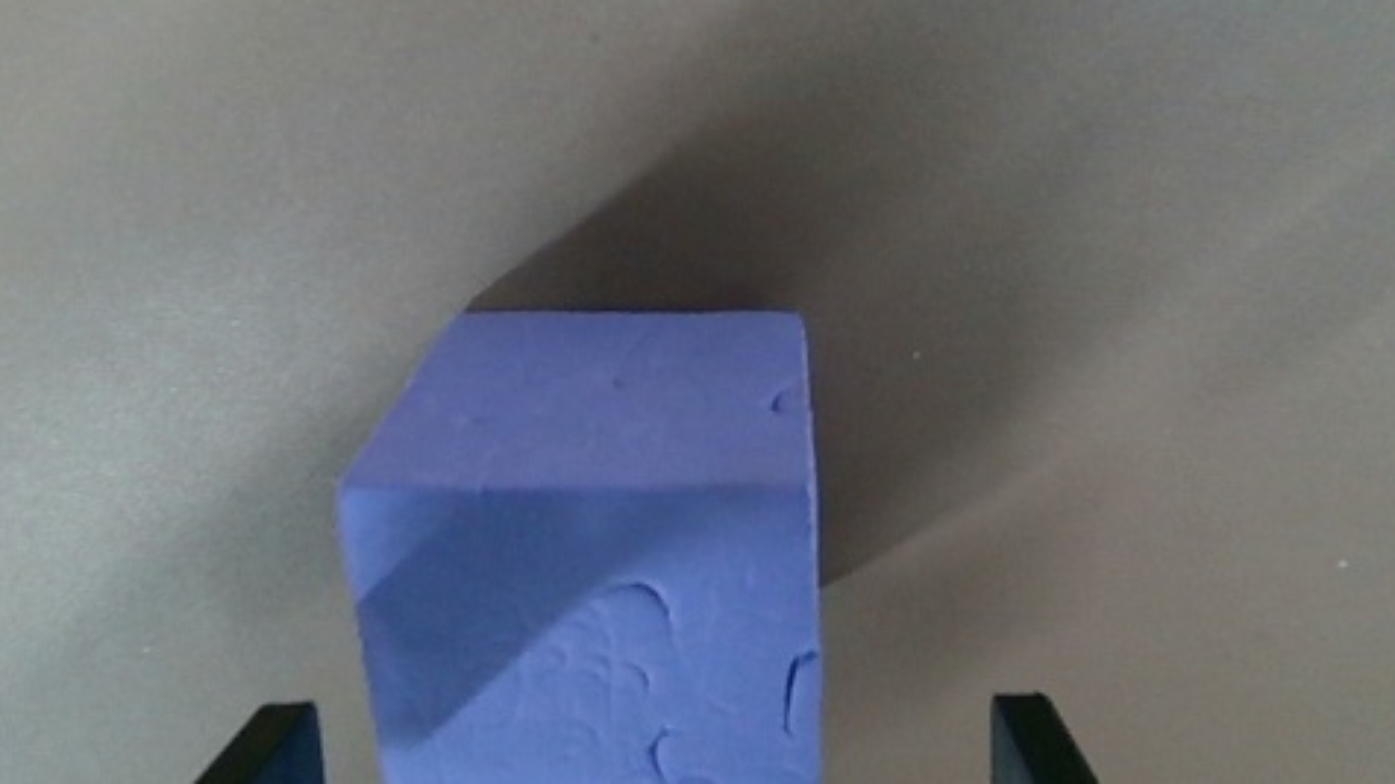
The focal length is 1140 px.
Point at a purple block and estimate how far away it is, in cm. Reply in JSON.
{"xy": [582, 506], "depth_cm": 14.6}
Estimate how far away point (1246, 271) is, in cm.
18.6
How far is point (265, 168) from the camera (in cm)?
18.8
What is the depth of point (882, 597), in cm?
21.2
